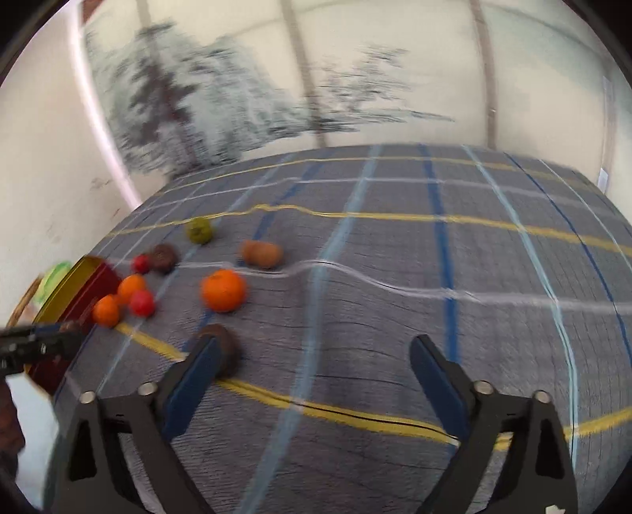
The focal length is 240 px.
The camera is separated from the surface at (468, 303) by 15.6 cm.
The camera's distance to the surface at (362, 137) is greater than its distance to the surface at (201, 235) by 30.9 cm.
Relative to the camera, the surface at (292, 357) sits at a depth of 16.0 cm.
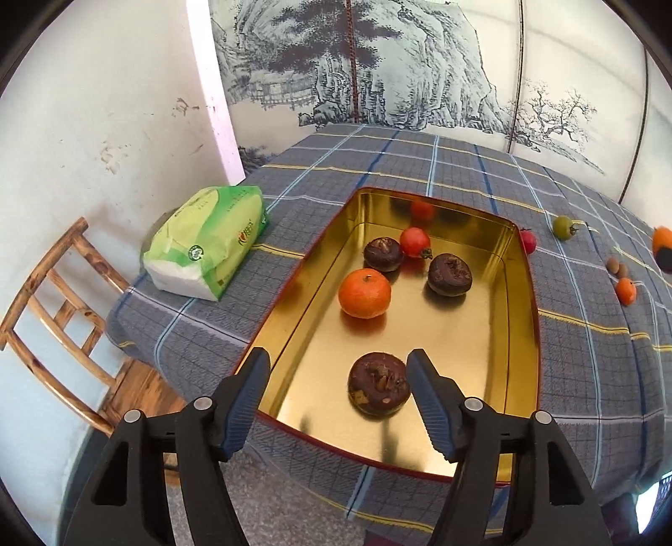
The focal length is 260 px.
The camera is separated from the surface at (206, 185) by 89.6 cm.
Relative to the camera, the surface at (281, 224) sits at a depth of 30.5 cm.
